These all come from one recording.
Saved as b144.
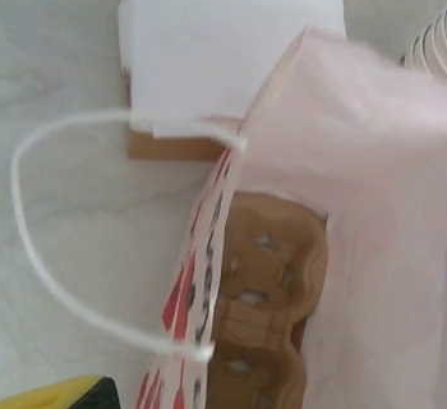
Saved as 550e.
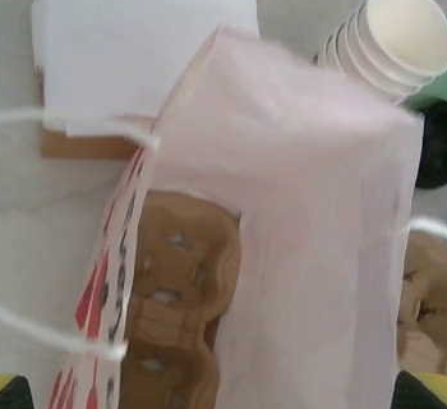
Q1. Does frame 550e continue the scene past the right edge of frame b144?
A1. Yes

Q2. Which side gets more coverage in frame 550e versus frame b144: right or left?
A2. Right

